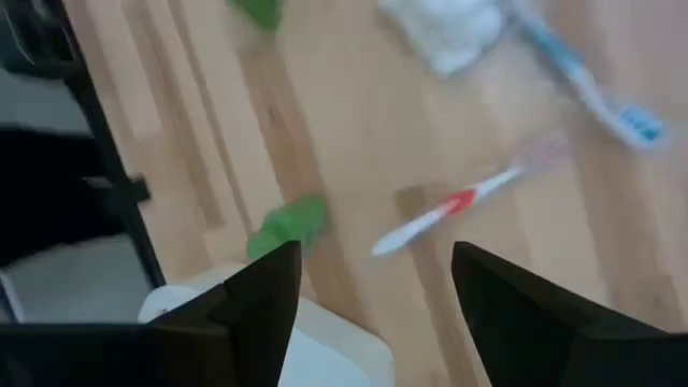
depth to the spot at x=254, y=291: 0.07 m.
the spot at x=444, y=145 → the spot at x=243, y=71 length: 0.17 m.
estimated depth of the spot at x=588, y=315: 0.06 m.
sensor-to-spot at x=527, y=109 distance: 0.25 m.
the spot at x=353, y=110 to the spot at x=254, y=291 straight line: 0.22 m.
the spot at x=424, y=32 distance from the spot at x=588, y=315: 0.24 m.
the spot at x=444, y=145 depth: 0.26 m.
